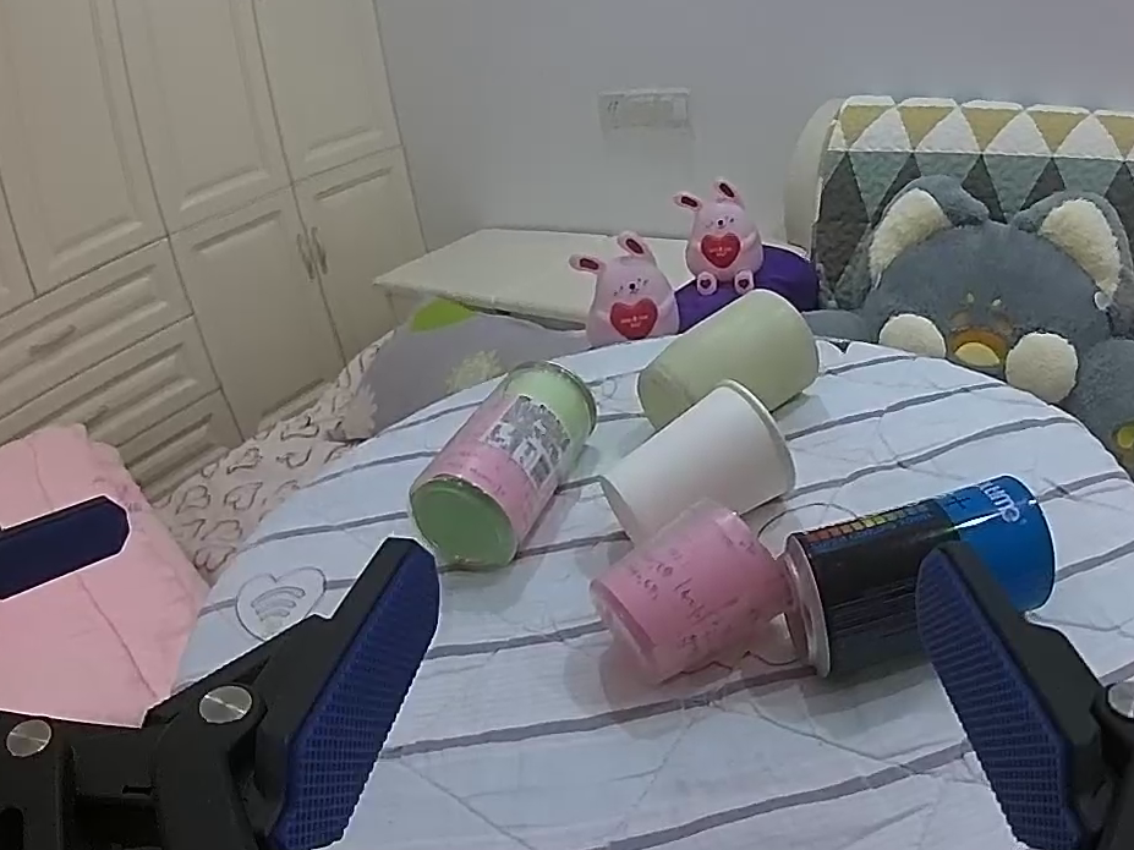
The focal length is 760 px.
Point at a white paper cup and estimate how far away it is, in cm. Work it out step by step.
Pixel: (724, 454)
Opposite edges: (616, 513), (776, 426)
Span in pixels = √((776 − 616)² + (513 − 426)²) = 182 px
Actual span ≈ 9.3 cm
Depth = focal length × actual span ÷ span in pixels = 760 × 9.3 ÷ 182 = 38.8 cm
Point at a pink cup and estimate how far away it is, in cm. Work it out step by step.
Pixel: (690, 591)
Opposite edges: (623, 644), (759, 542)
Span in pixels = √((759 − 623)² + (644 − 542)²) = 170 px
Actual span ≈ 7.2 cm
Depth = focal length × actual span ÷ span in pixels = 760 × 7.2 ÷ 170 = 32.2 cm
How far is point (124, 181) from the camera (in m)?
1.471
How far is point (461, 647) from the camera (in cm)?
34.6
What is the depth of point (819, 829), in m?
0.232
